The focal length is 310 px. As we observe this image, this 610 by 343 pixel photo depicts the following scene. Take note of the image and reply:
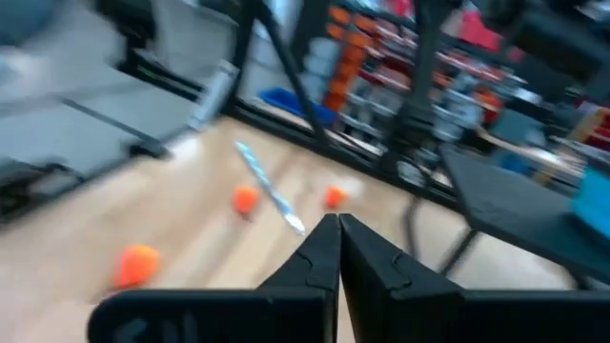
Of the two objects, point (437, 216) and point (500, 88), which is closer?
point (437, 216)

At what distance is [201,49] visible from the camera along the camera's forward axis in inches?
132.93

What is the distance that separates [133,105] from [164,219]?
2.423m

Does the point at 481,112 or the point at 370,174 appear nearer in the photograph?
the point at 370,174

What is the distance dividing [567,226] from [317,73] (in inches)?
94.51

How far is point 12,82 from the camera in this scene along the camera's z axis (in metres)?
2.113

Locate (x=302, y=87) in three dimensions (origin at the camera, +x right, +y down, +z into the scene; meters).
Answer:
(-0.006, -0.171, 0.613)

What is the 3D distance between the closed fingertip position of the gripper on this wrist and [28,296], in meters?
0.270

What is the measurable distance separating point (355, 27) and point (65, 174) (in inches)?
91.16

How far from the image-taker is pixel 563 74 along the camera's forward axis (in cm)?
35.1

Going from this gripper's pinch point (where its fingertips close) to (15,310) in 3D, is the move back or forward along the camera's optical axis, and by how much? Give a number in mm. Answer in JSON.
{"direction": "forward", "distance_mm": 117}

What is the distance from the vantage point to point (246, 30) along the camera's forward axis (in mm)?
577

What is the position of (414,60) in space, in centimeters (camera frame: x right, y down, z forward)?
(21.3, -22.2, 60.4)

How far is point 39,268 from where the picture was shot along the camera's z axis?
0.843 ft

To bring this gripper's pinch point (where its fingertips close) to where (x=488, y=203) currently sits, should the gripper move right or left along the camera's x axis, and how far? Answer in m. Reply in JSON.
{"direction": "right", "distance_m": 0.193}

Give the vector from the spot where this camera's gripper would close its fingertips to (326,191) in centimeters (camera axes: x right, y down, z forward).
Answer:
(2.5, 1.2, 41.7)

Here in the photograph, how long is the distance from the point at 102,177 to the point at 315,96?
2.402 m

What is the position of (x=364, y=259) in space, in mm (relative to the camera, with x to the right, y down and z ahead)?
(14, 20, 72)

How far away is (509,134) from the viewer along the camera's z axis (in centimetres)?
192.9

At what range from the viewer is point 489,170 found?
45.4 centimetres

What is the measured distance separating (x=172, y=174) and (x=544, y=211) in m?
0.489

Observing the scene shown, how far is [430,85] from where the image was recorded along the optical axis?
59.4 cm

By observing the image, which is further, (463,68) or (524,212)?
(463,68)

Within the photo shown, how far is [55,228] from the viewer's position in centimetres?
29.4

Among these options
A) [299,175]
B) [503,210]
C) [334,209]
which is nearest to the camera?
[503,210]

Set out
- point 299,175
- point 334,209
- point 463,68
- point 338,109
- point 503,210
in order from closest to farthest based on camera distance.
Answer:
1. point 503,210
2. point 334,209
3. point 299,175
4. point 463,68
5. point 338,109

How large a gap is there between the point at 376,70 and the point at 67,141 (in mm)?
1998
